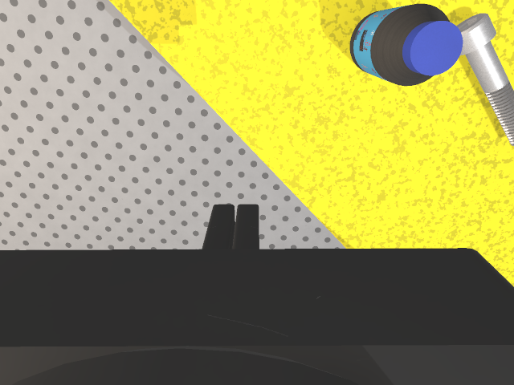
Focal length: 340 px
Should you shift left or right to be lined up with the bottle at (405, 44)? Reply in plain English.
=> For alignment with the bottle at (405, 44), the direction of travel is right.
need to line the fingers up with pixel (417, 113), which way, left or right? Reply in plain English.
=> The lateral correction needed for pixel (417, 113) is to the right.
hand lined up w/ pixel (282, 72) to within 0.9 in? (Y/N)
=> N.
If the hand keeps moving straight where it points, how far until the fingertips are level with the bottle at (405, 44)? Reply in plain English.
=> The forward distance from the fingertips along the tool axis to the bottle at (405, 44) is 11.9 cm.
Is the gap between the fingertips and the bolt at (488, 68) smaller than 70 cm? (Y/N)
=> Y.
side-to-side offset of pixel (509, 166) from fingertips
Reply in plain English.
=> The horizontal offset in the image from the tool tip to pixel (509, 166) is 26.4 cm right.
